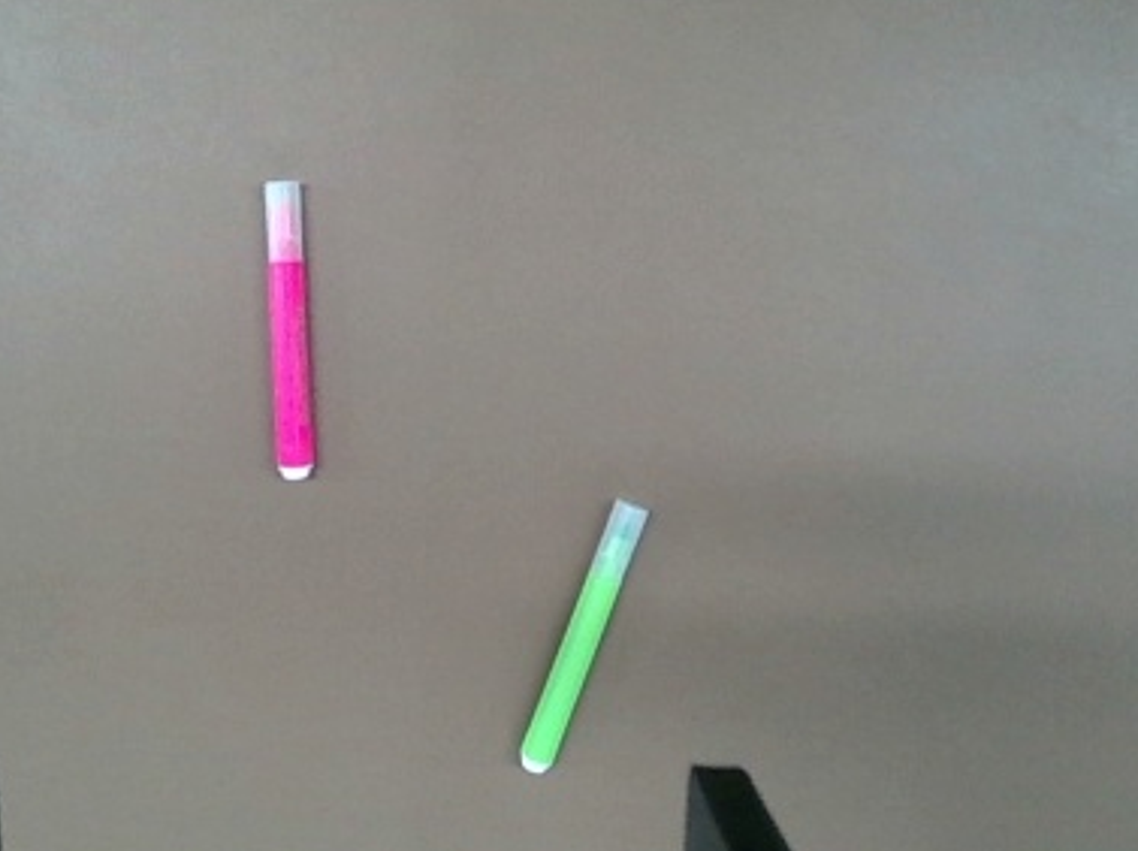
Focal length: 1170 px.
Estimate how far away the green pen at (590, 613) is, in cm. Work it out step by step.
Actual size ≈ 13.3 cm
Opposite edges: (531, 771), (633, 503)
Apparent size = √((633 - 531)² + (771 - 503)²) = 287 px
Depth = focal length × actual size / apparent size = 1170 × 13.3 / 287 = 54.2 cm
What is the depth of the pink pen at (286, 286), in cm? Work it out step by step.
Actual size ≈ 13.1 cm
Opposite edges: (282, 181), (296, 477)
Apparent size = √((296 - 282)² + (477 - 181)²) = 296 px
Depth = focal length × actual size / apparent size = 1170 × 13.1 / 296 = 51.8 cm
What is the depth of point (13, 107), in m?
0.518
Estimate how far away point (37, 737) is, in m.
0.550
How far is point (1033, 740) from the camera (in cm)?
53.5
